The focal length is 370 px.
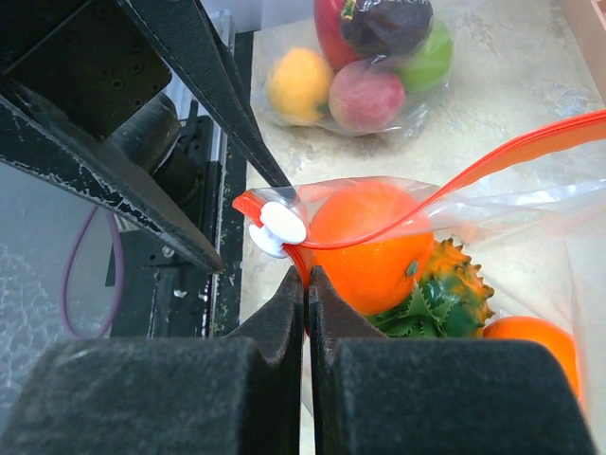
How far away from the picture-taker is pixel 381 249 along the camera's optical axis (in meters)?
0.177

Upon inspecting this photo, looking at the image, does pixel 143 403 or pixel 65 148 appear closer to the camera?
pixel 143 403

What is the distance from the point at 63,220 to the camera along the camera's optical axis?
469 mm

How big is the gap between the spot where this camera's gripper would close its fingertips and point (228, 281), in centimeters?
26.4

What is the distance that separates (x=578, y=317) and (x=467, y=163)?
0.172 m

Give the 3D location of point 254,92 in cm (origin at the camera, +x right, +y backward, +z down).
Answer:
(-7.4, -49.5, -18.7)

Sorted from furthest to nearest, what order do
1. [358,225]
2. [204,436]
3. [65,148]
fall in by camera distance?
[358,225]
[65,148]
[204,436]

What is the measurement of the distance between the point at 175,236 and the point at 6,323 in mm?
444

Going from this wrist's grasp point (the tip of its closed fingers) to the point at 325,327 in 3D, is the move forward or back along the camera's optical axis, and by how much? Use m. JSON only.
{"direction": "back", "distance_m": 0.065}

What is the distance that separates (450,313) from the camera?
8.24 inches

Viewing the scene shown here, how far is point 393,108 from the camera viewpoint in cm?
37.2

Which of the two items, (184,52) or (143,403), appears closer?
(143,403)

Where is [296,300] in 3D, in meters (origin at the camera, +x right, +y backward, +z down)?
(-0.003, -0.104, 0.019)

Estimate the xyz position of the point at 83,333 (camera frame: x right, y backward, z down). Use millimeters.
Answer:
(-247, -403, 110)

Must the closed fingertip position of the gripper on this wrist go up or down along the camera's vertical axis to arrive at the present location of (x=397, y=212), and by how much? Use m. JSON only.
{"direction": "up", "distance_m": 0.025}

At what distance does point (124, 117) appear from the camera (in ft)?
0.502

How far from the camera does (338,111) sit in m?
0.380

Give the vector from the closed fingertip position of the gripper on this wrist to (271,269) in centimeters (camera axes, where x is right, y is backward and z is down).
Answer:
(-3.8, -23.8, 2.3)

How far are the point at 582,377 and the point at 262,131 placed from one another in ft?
1.327

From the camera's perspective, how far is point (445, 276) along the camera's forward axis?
212 mm

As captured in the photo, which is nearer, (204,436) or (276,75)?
(204,436)

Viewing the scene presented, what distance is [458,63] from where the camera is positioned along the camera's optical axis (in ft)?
1.419

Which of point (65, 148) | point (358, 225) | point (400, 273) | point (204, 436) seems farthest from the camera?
point (400, 273)

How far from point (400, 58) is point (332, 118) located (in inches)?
3.62

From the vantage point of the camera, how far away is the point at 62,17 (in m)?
0.111

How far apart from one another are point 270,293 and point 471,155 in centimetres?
25.1

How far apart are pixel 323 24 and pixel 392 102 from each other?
0.106 meters
